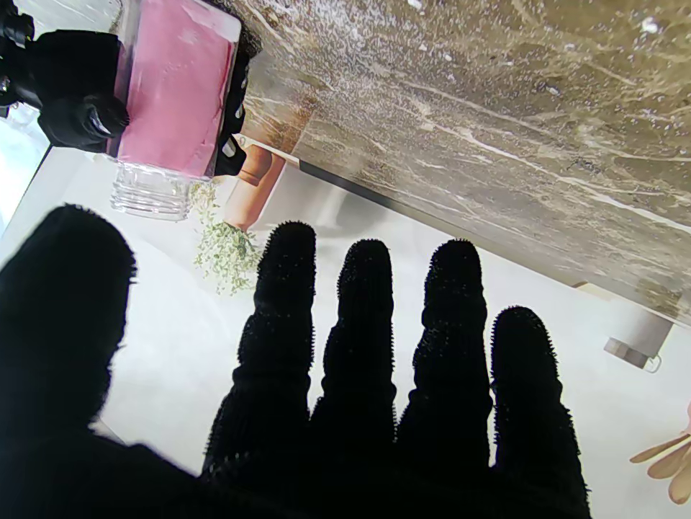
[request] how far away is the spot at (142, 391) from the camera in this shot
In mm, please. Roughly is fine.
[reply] Approximately 731 millimeters
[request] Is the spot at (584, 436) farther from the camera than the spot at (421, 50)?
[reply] Yes
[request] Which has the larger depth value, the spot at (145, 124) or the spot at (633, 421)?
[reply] The spot at (633, 421)
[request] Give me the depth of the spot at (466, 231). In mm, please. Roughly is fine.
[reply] Approximately 518 millimeters
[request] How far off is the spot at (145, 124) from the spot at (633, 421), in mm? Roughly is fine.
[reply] Approximately 619 millimeters
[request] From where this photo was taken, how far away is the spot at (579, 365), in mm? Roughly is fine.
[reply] Approximately 529 millimeters
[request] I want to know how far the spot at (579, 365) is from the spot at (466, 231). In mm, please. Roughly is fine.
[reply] Approximately 232 millimeters
